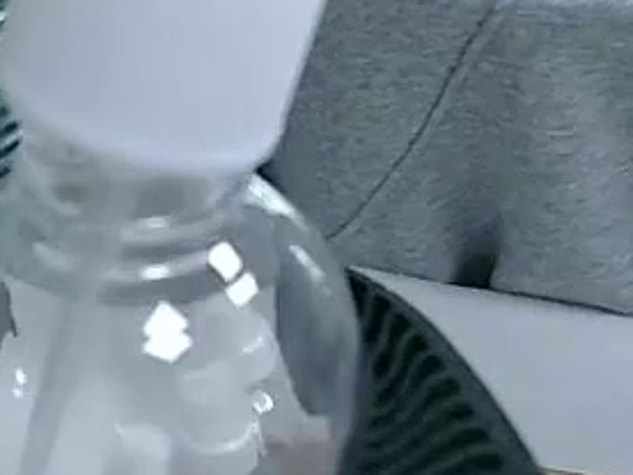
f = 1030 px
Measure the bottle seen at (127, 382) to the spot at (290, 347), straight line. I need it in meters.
0.017
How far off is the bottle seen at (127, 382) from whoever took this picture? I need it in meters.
0.101
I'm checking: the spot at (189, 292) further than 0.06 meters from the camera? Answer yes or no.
yes
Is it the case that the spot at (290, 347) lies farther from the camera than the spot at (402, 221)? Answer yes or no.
no
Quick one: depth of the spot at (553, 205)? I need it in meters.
0.513
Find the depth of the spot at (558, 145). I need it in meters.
0.493
